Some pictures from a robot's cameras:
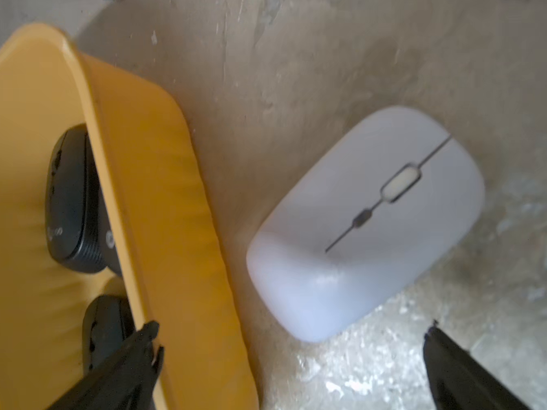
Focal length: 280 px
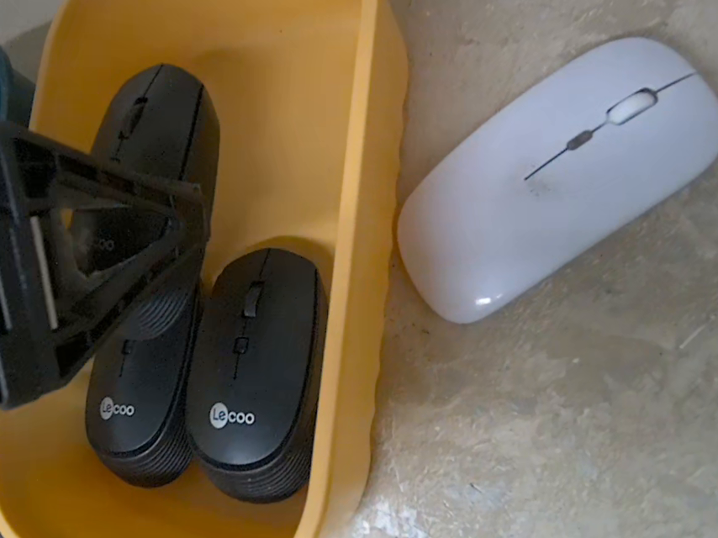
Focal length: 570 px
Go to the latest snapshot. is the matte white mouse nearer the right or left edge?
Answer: right
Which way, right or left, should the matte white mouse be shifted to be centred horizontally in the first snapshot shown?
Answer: left
